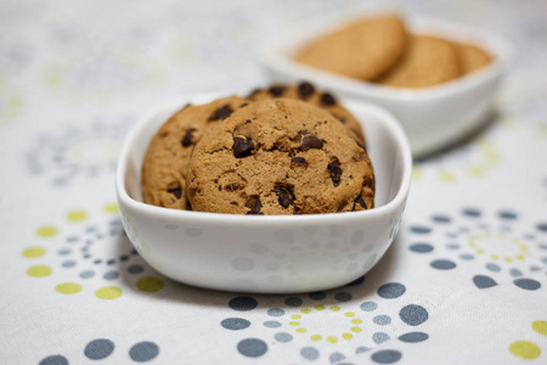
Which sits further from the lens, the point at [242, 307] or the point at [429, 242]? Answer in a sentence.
Out of the point at [429, 242] and the point at [242, 307], the one further from the camera is the point at [429, 242].
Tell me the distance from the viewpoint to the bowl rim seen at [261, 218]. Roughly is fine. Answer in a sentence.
The z-distance from the camera to the bowl rim seen at [261, 218] is 11 inches.
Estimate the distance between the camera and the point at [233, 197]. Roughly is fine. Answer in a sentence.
The scene depth at the point at [233, 197] is 12 inches.
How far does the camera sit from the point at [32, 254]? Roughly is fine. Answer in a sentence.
The z-distance from the camera to the point at [32, 254] is 13 inches.
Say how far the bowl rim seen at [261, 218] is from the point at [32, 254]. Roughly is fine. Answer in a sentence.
In the real scene, the bowl rim seen at [261, 218] and the point at [32, 254] are separated by 5 inches, point to point.
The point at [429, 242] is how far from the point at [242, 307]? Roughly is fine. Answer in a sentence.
A string stretched from the point at [242, 307] to the point at [429, 242] would measure 4 inches.
